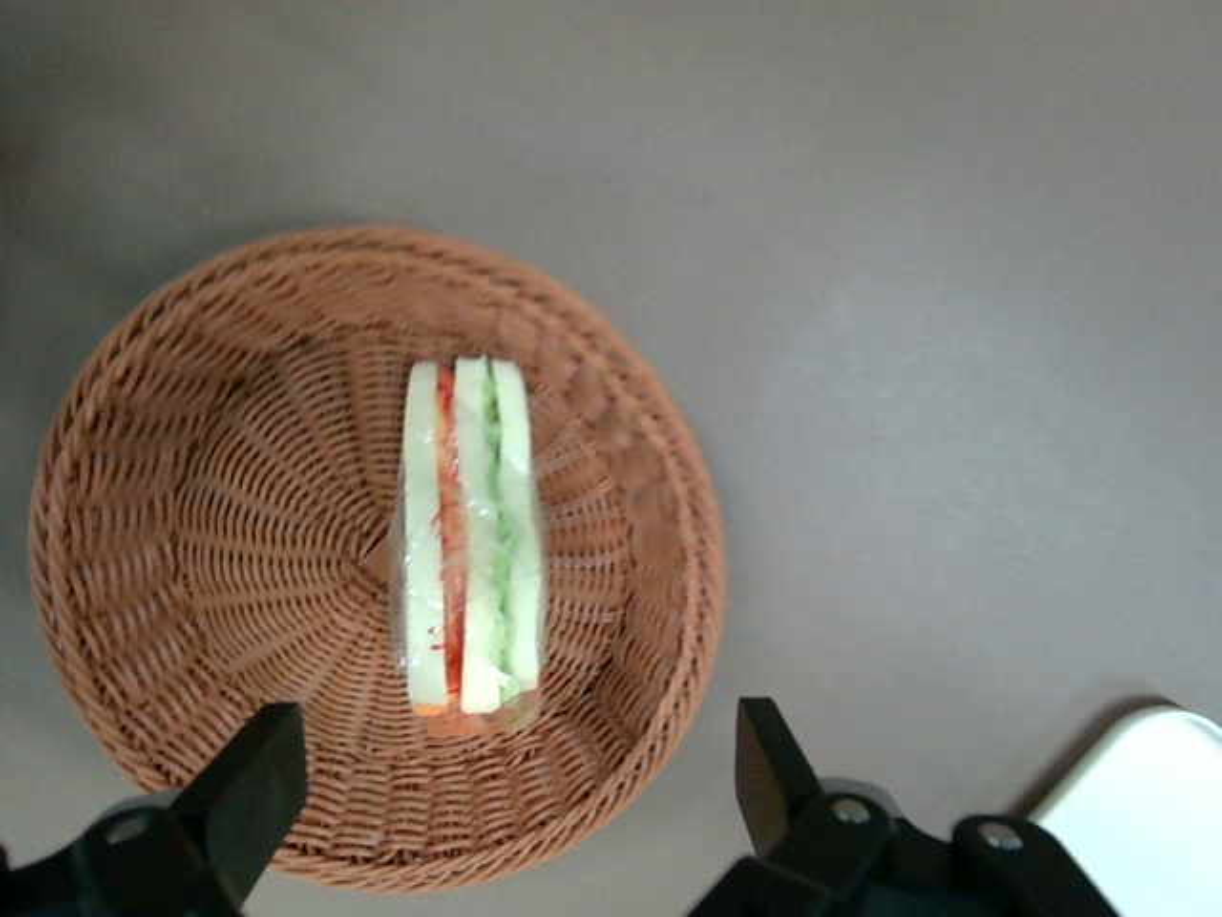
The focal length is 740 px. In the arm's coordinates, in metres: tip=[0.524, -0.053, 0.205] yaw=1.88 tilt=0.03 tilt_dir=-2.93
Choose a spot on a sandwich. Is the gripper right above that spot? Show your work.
Sandwich: pixel (470, 539)
Going straight down, the gripper lands at: (587, 524)
Gap right in the picture ≈ -0.040 m
Gap up in the picture ≈ 0.013 m, ignoring height (the point only appears below the landing spot because of the viewpoint)
Picture right, in the arm's axes = (cos(yaw), sin(yaw)) = (cos(1.88), sin(1.88)) = (-0.304, 0.953)
Picture up, in the arm's axes = (-sin(yaw), cos(yaw)) = (-0.953, -0.304)
Move = gap right × picture right + gap up × picture up = -0.040 × (-0.304, 0.953) + 0.013 × (-0.953, -0.304) = (0.000, -0.042) m
New position = tip + move = (0.524, -0.053) + (0.000, -0.042) = (0.524, -0.095) m
Length of the move = √(0.000² + (-0.042)²) = 0.042 m
Lined up (within 0.02 m)? 0.042 ≥ 0.02, so no
